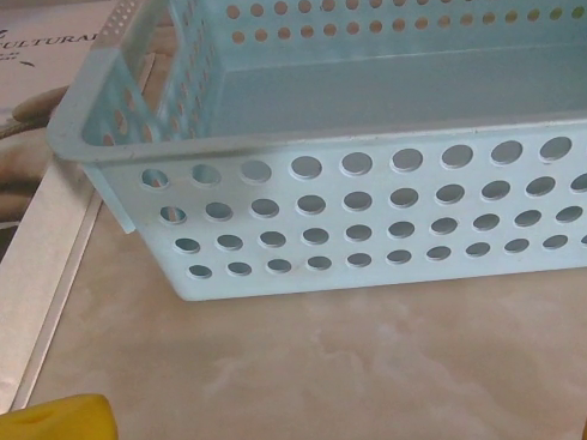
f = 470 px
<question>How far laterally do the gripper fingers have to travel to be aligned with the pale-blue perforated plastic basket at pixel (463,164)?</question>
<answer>1.3 inches right, roughly.</answer>
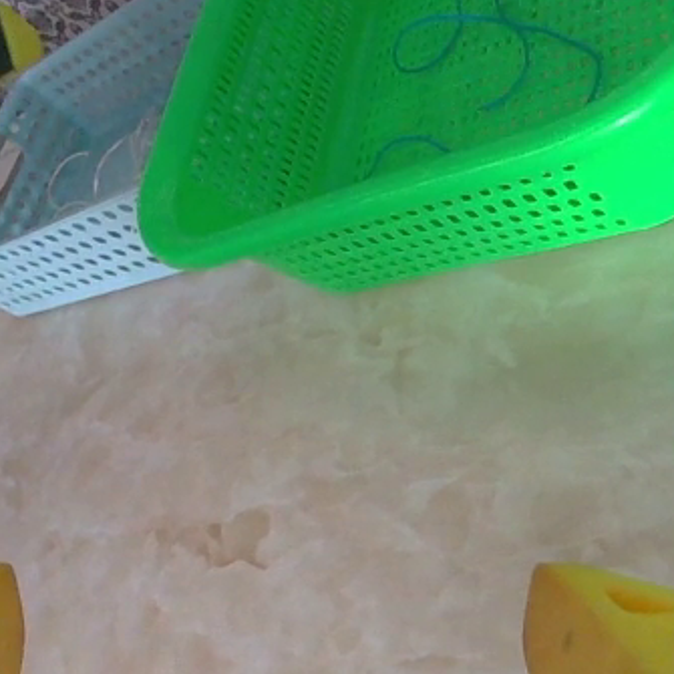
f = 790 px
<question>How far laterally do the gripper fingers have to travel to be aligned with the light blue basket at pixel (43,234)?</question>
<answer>5.4 inches left, roughly.</answer>
